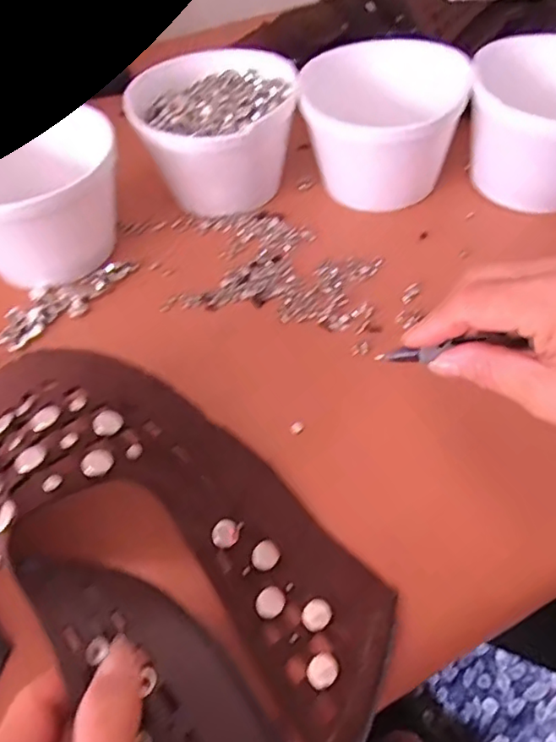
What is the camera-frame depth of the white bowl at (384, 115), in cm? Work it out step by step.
Edges: (297, 82), (473, 82)
Real span parallel to the image plane ≈ 13.2 cm
Span in the image = 473 - 297 = 176 px
Focal length ≈ 570 px
Depth = focal length · real span / span in the image = 570 · 13.2 / 176 = 42.8 cm
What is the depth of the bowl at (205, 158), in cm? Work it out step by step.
Edges: (122, 105), (296, 105)
Real span parallel to the image plane ≈ 13.5 cm
Span in the image = 296 - 122 = 174 px
Depth = focal length · real span / span in the image = 570 · 13.5 / 174 = 44.2 cm
